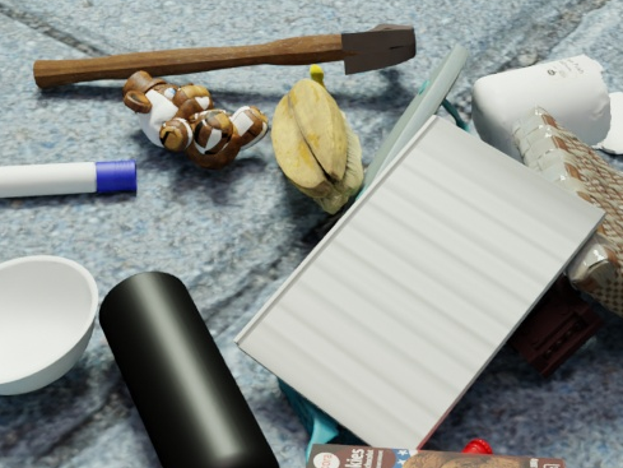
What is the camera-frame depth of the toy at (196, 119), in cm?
93.2
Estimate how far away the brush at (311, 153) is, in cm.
90.5
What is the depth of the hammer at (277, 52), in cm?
99.5
